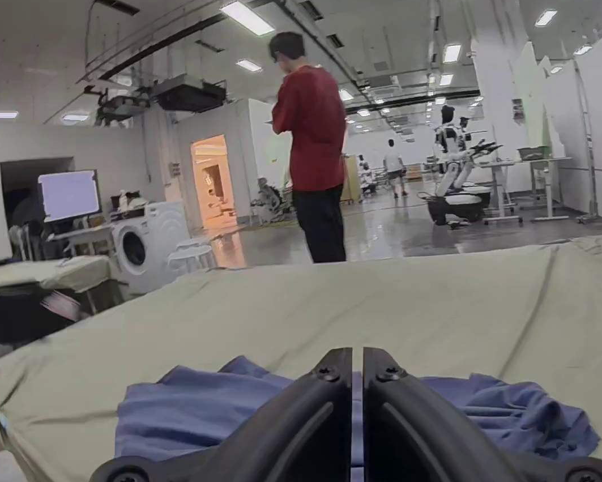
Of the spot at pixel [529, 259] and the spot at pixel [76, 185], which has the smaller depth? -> Of the spot at pixel [529, 259] and the spot at pixel [76, 185], the shallower in depth is the spot at pixel [529, 259].
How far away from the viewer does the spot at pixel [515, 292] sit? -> The camera depth at the spot at pixel [515, 292] is 66.1 cm.
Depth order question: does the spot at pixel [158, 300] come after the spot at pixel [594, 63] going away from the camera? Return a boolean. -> false
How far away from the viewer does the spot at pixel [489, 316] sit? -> The range from the camera to the spot at pixel [489, 316] is 58.5 cm.
